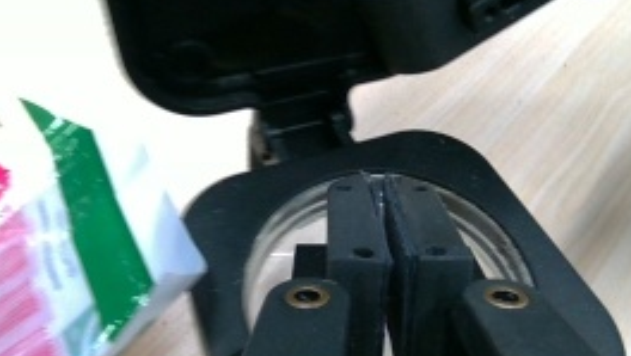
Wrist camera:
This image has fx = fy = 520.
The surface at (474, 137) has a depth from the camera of 24.2 centimeters.
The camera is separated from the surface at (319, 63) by 11.9 centimeters.
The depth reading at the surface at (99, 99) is 24.2 centimeters.
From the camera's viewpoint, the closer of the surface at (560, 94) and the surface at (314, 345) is the surface at (314, 345).
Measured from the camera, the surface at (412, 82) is 26.5 centimeters away.
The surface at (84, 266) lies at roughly 11.0 centimeters from the camera.
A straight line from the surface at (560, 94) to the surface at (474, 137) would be 6.4 centimeters long.
